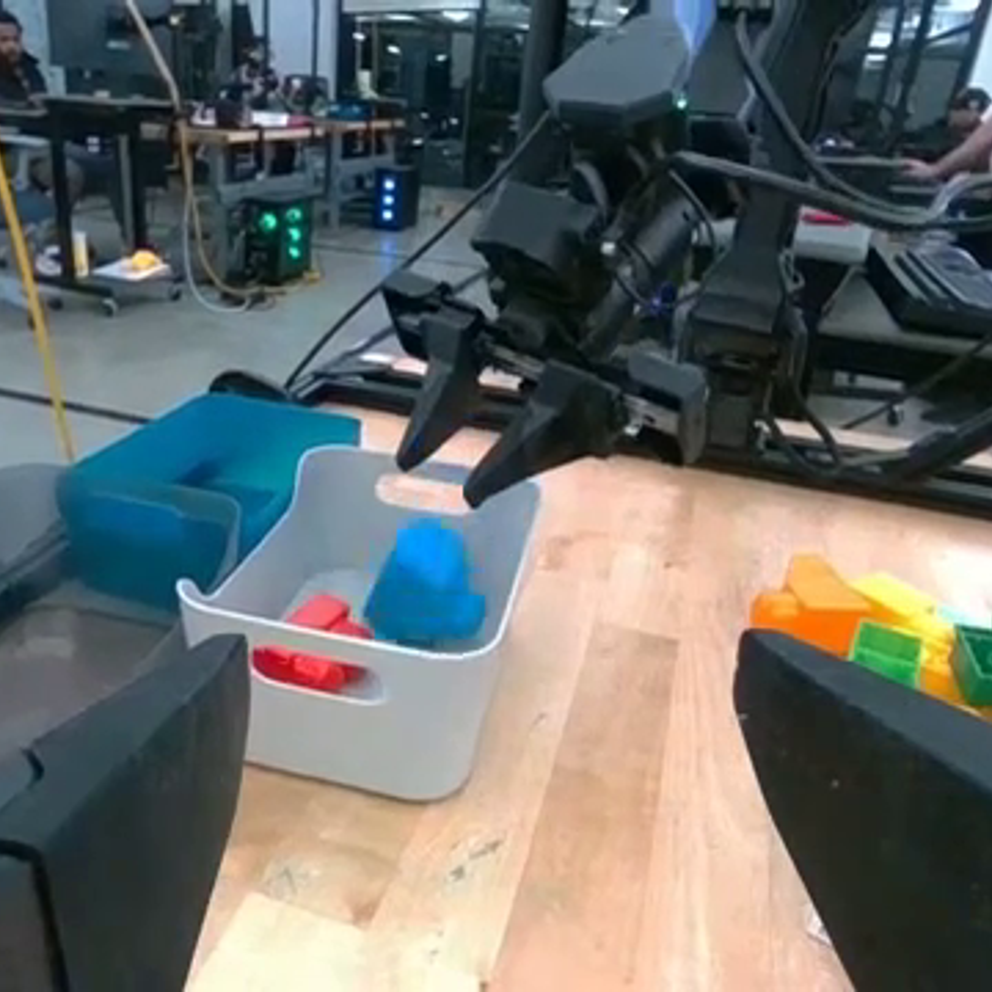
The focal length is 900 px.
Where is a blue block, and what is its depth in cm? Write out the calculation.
Location: (422, 585)
Endpoints: (373, 584), (475, 584)
Size in pixels = 475 - 373 = 102 px
Physical size ≈ 5.2 cm
Depth = focal length × physical size / size in pixels = 900 × 5.2 / 102 = 45.9 cm
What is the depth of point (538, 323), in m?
0.43
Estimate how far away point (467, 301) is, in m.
0.47
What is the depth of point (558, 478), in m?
0.72
